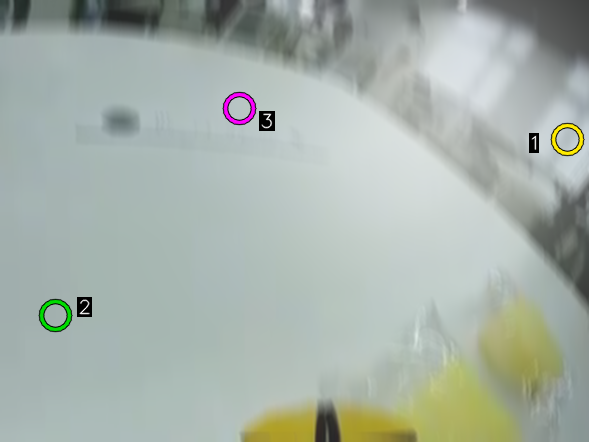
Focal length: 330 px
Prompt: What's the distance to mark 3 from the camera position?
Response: 17 inches

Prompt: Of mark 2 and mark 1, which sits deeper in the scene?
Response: mark 1

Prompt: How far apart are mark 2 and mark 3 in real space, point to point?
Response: 15 inches

